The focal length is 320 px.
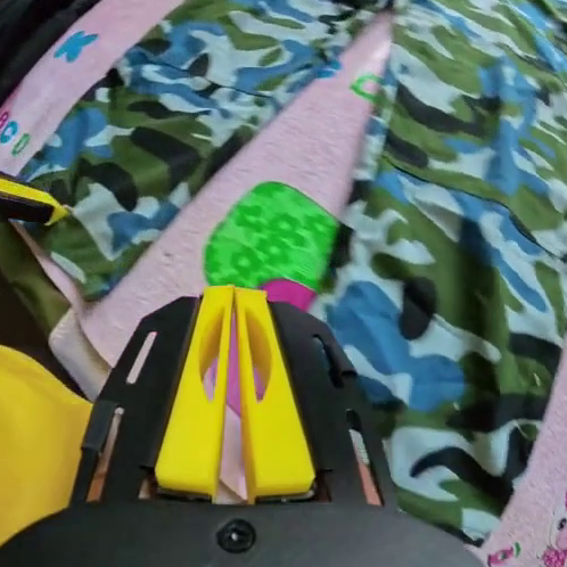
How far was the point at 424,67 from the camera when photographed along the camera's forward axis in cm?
31.2

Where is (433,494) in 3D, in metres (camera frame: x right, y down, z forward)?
(0.140, 0.183, 0.233)

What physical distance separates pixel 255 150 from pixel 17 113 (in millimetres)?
457

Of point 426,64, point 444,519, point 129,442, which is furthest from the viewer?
point 426,64

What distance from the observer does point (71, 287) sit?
298 mm

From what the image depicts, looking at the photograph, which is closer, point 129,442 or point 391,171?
point 129,442

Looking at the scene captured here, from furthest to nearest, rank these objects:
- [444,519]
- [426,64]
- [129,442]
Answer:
[426,64], [444,519], [129,442]

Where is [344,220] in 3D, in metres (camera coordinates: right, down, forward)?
(0.056, -0.057, 0.285)

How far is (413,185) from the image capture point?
0.289 metres

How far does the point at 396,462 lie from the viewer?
240 mm

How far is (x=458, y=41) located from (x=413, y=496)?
520 millimetres

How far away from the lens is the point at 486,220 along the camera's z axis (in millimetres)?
262

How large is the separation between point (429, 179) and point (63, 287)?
404 millimetres

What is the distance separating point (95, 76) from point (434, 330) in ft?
1.819

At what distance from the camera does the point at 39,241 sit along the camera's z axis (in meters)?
0.308

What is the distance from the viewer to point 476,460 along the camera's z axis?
23.4cm

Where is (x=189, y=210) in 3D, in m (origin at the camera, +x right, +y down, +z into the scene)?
(-0.090, -0.072, 0.295)

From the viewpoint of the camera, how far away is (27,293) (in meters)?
0.306

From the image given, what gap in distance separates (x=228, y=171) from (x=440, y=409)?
0.294 metres

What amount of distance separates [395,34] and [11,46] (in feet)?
2.166

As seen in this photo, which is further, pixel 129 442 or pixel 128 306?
pixel 128 306

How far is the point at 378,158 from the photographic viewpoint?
0.961 feet

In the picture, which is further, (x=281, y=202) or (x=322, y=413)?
(x=281, y=202)
